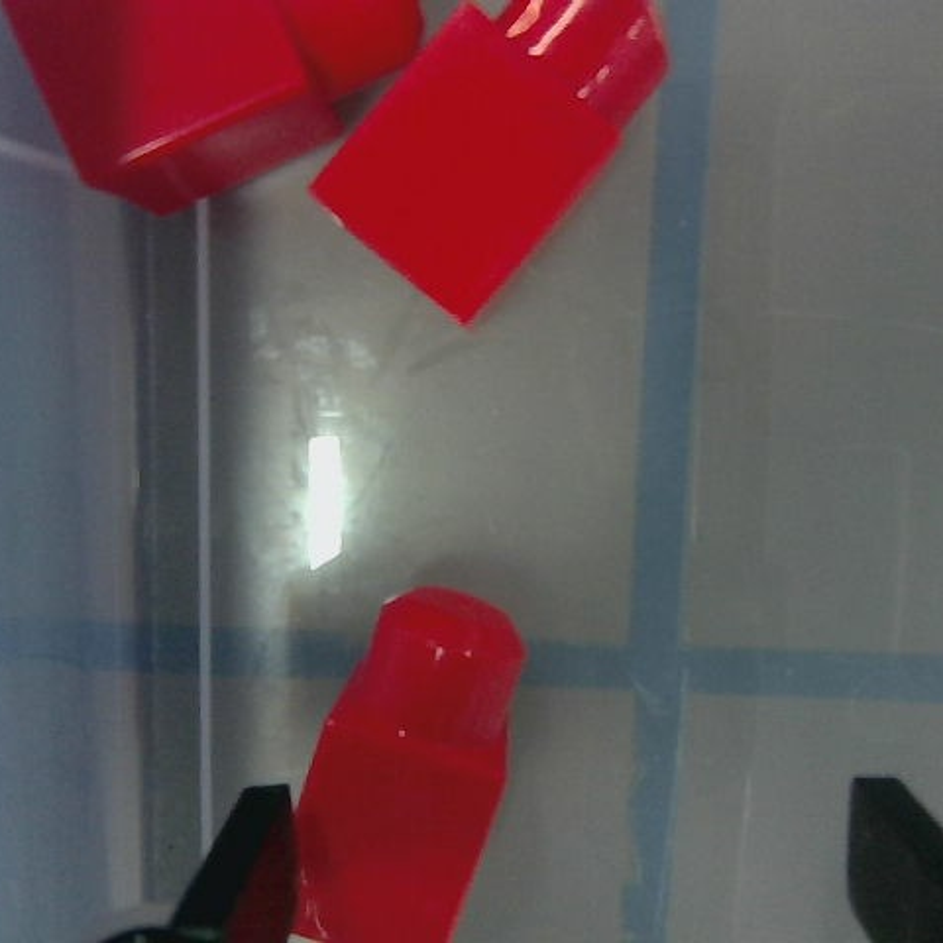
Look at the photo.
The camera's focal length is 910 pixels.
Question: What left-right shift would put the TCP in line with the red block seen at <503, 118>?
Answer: Left by 0.4 in

